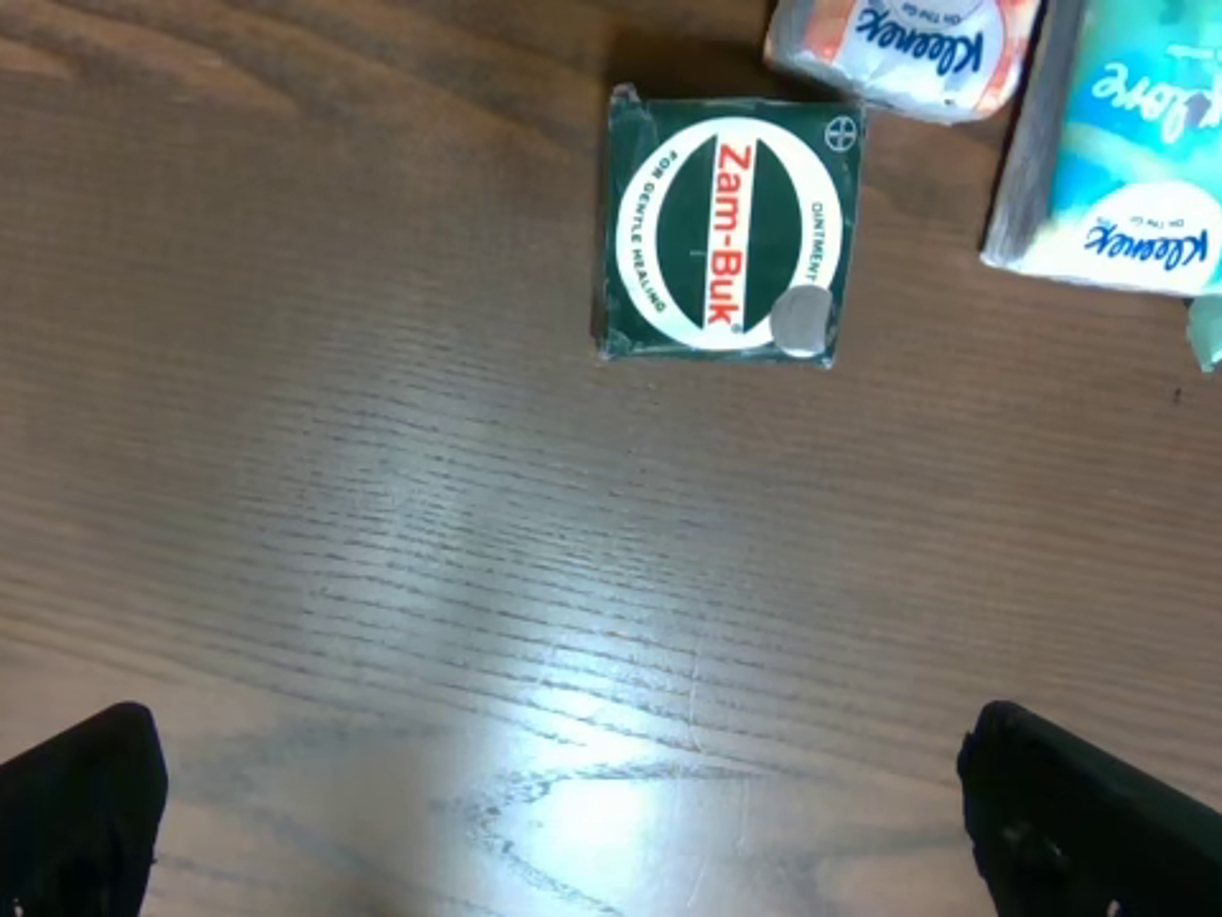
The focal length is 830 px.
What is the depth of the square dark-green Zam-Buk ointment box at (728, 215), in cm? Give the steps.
True span ≈ 6.1 cm
Edges: (717, 358), (738, 99)
Apparent span = √((738 - 717)² + (358 - 99)²) = 260 px
Distance from the camera = focal length · true span / apparent span = 830 · 6.1 / 260 = 19.5 cm
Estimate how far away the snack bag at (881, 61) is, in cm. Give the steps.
True span ≈ 5.5 cm
Edges: (770, 61), (1022, 61)
Apparent span = 1022 - 770 = 252 px
Distance from the camera = focal length · true span / apparent span = 830 · 5.5 / 252 = 18.1 cm
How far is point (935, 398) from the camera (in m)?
0.23
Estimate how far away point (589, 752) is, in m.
0.27
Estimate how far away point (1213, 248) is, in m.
0.19
